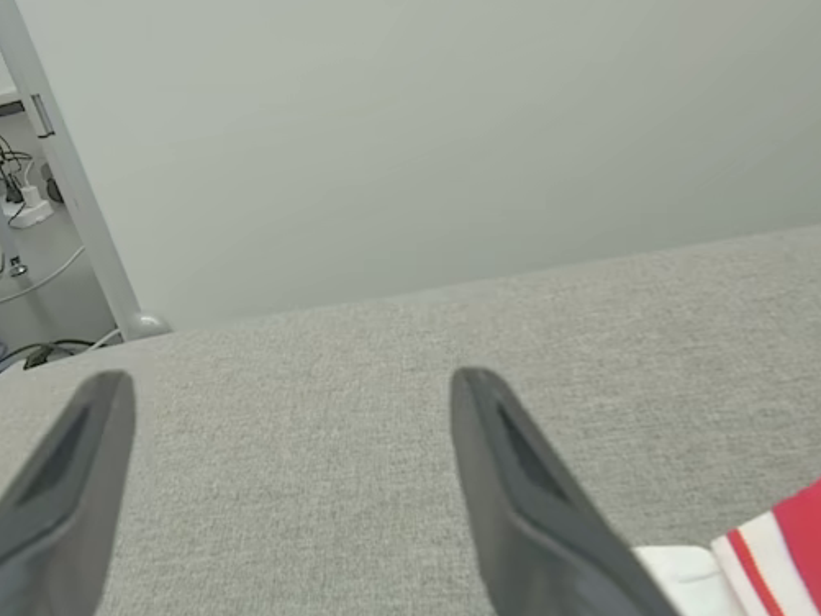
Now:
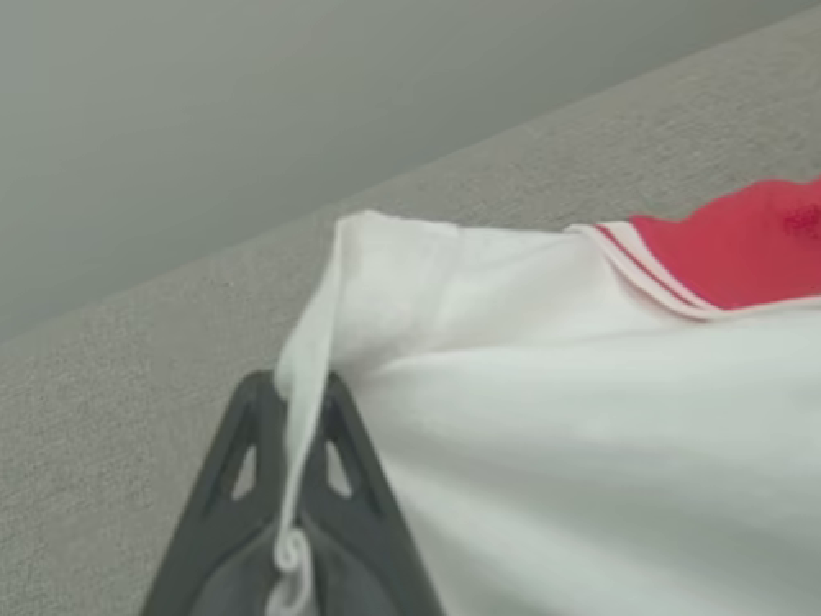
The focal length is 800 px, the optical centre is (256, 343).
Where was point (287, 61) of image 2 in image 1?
[533, 158]
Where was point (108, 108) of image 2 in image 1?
[351, 169]
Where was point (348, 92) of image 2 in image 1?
[591, 202]
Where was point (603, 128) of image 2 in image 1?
out of view
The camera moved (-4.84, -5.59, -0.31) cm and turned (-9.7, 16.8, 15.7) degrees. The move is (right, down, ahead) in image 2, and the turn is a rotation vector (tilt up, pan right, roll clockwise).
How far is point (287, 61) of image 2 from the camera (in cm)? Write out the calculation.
Same point in image 1: (533, 158)
Lens distortion: small
With the camera's turn undone = (533, 158) rotated by (9.7, -16.8, -15.7) degrees = (221, -17)
Shift in y = -17 - 61 = -78 px
Pixels from centre = -17 - 343 = -360 px
Depth = (focal length * move down - pixels from centre * move ahead) / shift = (800 * (-5.59) - (-360) * (-0.31)) / (-78) = (-4472 - 111.6) / (-78) = -4583.6 / (-78) = 58.8 cm
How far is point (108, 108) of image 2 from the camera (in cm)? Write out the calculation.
Same point in image 1: (351, 169)
Lens distortion: small
With the camera's turn undone = (351, 169) rotated by (9.7, -16.8, -15.7) degrees = (41, 29)
Shift in y = 29 - 108 = -79 px
Pixels from centre = 29 - 343 = -314 px
Depth = (focal length * move down - pixels from centre * move ahead) / shift = (800 * (-5.59) - (-314) * (-0.31)) / (-79) = (-4472 - 97.34) / (-79) = -4569.34 / (-79) = 57.8 cm
